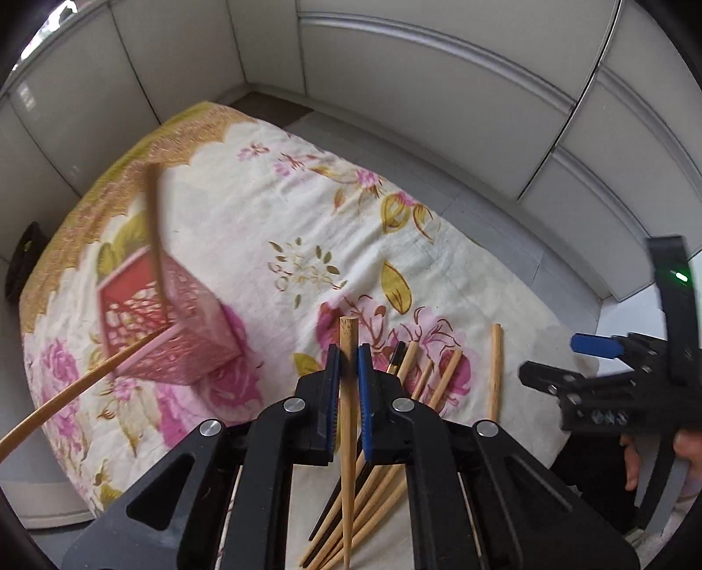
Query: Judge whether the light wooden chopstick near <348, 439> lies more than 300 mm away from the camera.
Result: No.
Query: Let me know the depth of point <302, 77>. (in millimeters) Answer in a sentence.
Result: The range from the camera to point <302, 77> is 679 mm.
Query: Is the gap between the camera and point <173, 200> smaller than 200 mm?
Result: No.
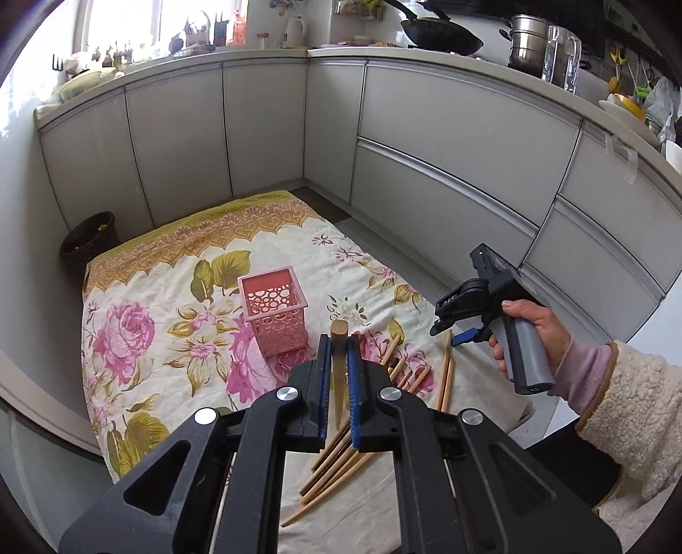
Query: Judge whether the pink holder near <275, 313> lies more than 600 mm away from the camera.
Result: No.
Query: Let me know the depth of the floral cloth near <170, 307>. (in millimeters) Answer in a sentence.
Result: The range from the camera to the floral cloth near <170, 307> is 398 mm.
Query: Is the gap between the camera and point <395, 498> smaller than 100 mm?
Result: No.
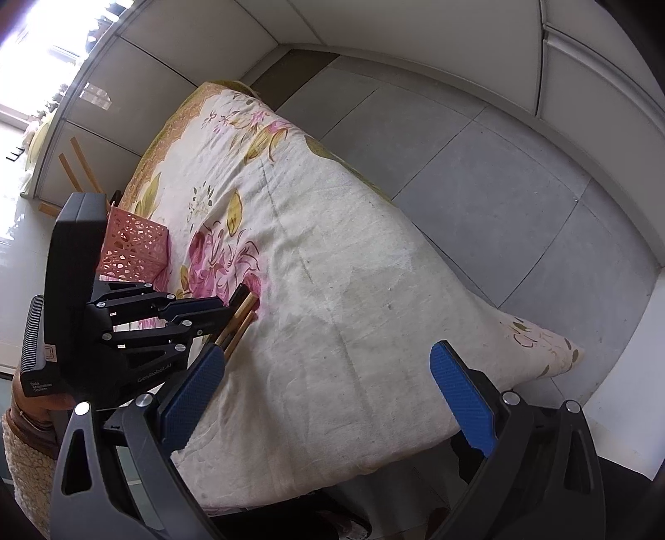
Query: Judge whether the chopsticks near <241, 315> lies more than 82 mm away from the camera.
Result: Yes.
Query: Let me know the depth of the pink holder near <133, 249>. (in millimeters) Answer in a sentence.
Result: The range from the camera to the pink holder near <133, 249> is 257 mm.
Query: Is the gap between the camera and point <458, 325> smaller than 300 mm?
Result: Yes.
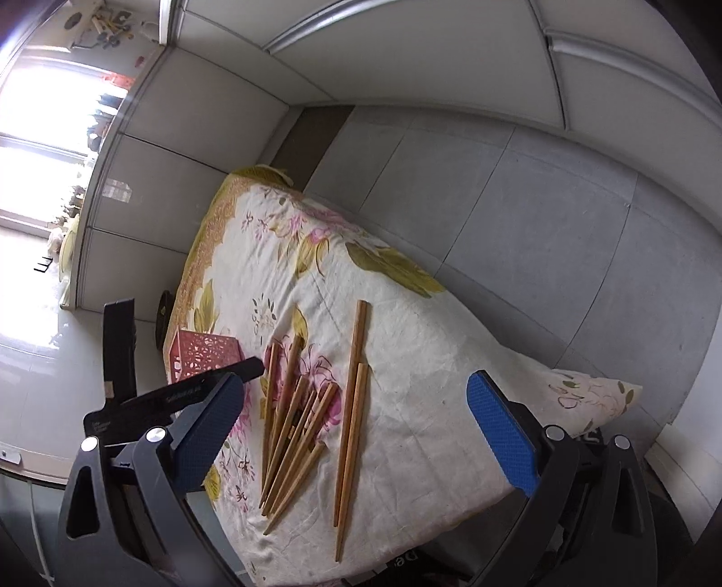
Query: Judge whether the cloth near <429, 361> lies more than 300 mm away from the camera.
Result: No.
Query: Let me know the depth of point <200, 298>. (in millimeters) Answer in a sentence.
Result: The range from the camera to point <200, 298> is 556 mm.
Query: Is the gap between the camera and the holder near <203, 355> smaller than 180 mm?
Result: No.
